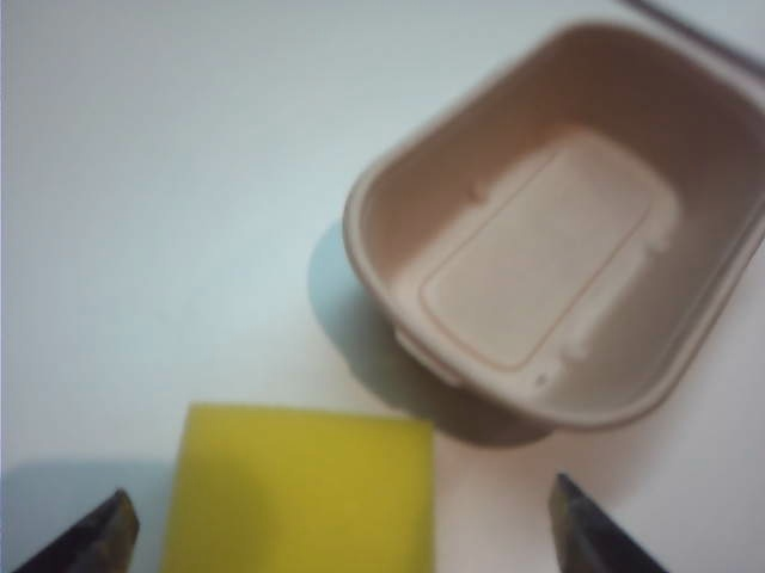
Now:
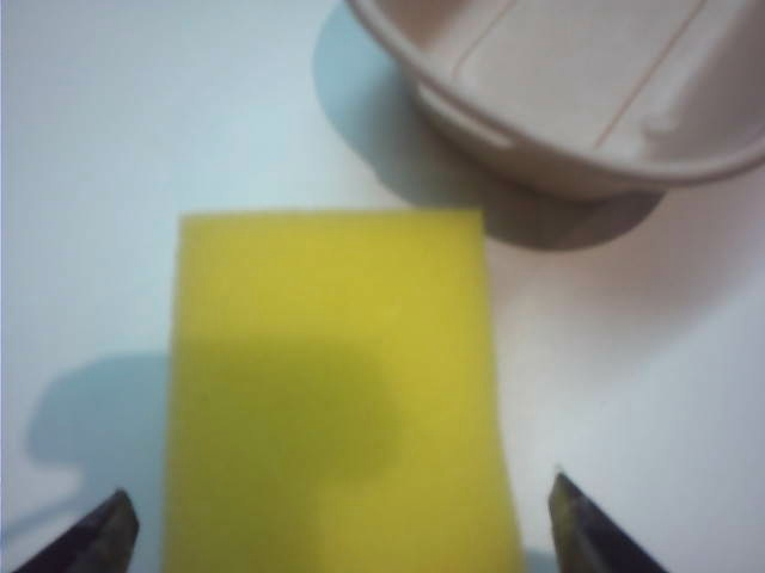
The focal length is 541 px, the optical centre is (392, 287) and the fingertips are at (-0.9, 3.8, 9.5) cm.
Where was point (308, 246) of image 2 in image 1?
[296, 437]
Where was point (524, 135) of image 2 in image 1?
[469, 379]
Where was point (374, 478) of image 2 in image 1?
out of view
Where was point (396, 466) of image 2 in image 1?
out of view
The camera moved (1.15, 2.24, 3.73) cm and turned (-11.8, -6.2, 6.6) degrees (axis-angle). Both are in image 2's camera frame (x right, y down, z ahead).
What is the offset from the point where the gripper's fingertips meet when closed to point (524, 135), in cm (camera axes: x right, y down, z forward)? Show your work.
Match in image 1: (469, 379)
Lens distortion: small
Corrected for the turn = (469, 379) rotated by (11.8, 6.2, -6.6) degrees = (532, 255)
Parallax in y = 255 − 135 = 120 px
Pixels from centre = 255 − 287 = -32 px
Depth = (focal length × move down − pixels from centre × move ahead) / parallax = (541 × 2.24 − (-32) × 3.73) / 120 = (1211.84 − (-119.36)) / 120 = 1331.2 / 120 = 11.1 cm
Right of the camera = (x − centre x) × depth / focal length = (524 − 392) × 11.1 / 541 = 2.7 cm
Down from the camera = (y − centre y) × depth / focal length = (135 − 287) × 11.1 / 541 = -3.1 cm
From the fingertips = (right, down, depth) − fingertips = (2.7, -3.1, 11.1) − (-0.9, 3.8, 9.5) = (3.6, -6.9, 1.6) cm
Would closing now pinch that exact spot? no
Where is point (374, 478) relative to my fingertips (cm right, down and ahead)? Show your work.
Match in image 1: out of view, so can't triangulate
Depth ≈ 10.8 cm
Right of the camera = (x − centre x) × depth / focal length = (374 − 392) × 10.8 / 541 = -0.4 cm
Down from the camera = (y − centre y) × depth / focal length = (478 − 287) × 10.8 / 541 = 3.8 cm
From the fingertips = (right, down, depth) − fingertips = (-0.4, 3.8, 10.8) − (-0.9, 3.8, 9.5) = (0.5, 0.0, 1.3) cm
Would closing now pinch that exact spot? maybe
